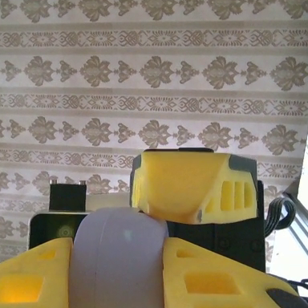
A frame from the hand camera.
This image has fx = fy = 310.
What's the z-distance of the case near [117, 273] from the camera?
about 7.9 centimetres
